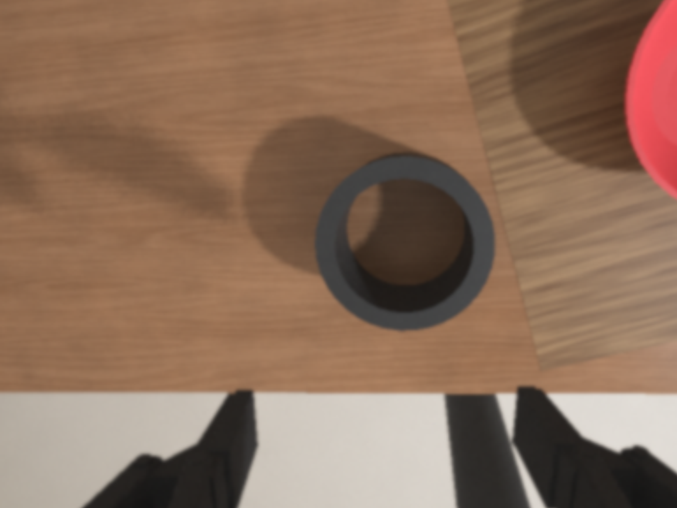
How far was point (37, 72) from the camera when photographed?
30.3cm

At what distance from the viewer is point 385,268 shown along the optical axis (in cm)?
29.8

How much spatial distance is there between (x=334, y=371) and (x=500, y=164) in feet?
0.597

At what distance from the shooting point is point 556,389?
301 millimetres

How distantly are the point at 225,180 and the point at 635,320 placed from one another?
28.3cm

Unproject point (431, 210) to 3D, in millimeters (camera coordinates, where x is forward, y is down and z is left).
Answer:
(283, -28, -60)

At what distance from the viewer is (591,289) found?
0.914ft

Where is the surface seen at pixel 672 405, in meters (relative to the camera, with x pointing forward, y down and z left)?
(0.995, 0.355, -0.784)

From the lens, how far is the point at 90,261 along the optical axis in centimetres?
33.3

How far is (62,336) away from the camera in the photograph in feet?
1.165

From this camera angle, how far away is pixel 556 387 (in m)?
0.301

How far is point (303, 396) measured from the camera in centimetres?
115.0

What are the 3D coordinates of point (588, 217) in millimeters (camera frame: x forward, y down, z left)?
(268, -23, -155)

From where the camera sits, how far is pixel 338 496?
121.7cm
